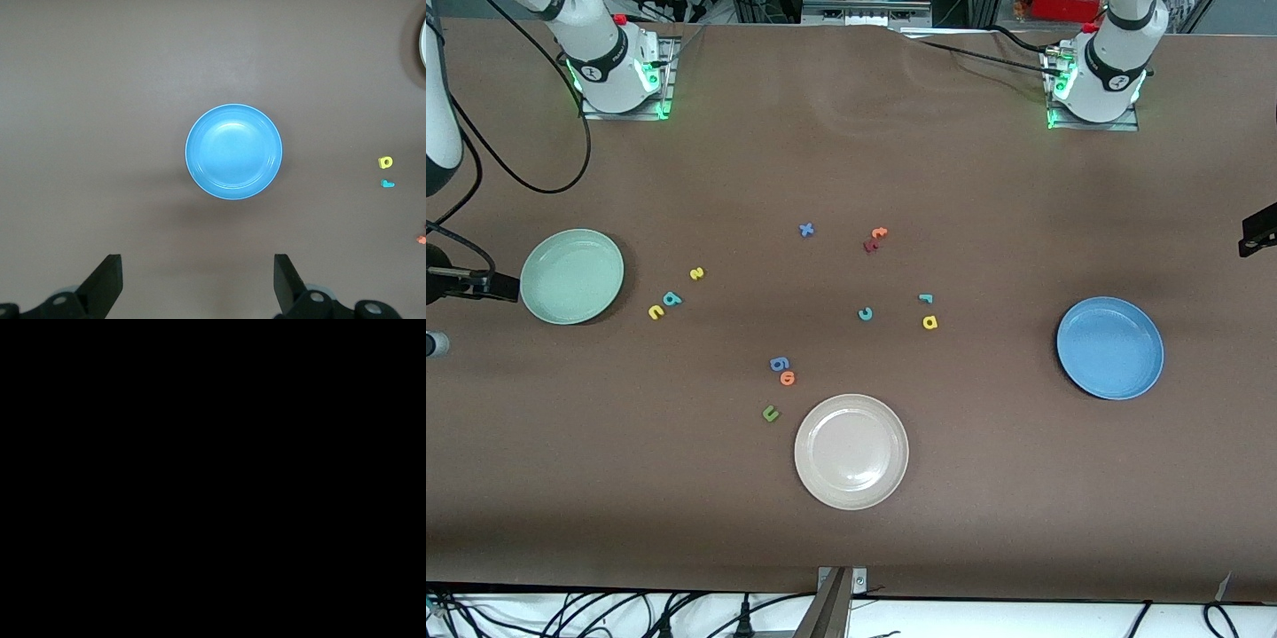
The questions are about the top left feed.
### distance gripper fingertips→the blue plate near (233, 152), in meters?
0.392 m

